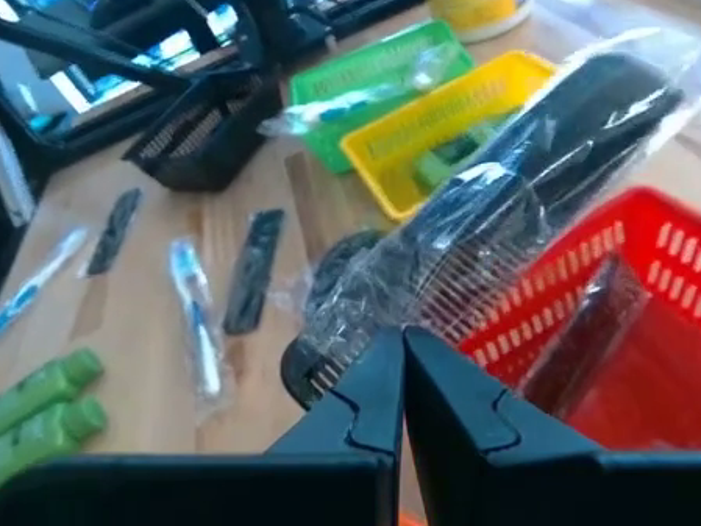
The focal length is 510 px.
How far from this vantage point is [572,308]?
0.842ft

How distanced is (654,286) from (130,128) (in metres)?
0.63

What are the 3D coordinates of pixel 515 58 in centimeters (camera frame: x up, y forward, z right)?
(14.8, 36.4, 12.0)

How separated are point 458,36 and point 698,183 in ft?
0.98

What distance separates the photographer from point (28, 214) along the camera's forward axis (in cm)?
60.2

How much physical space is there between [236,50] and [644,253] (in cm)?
60.3

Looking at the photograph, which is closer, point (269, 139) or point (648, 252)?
point (648, 252)

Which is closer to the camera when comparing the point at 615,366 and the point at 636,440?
the point at 636,440

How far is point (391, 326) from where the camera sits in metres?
0.11

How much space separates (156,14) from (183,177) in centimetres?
53.0

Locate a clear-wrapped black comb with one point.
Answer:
(536, 195)

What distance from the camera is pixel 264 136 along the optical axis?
527 millimetres

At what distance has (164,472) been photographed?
0.04 m

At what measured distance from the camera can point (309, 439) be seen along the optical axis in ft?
0.20

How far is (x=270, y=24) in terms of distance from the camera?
24.16 inches

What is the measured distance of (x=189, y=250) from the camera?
42.5cm

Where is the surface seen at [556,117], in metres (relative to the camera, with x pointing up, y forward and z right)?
(0.035, 0.120, 0.049)

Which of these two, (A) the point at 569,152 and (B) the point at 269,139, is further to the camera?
(B) the point at 269,139
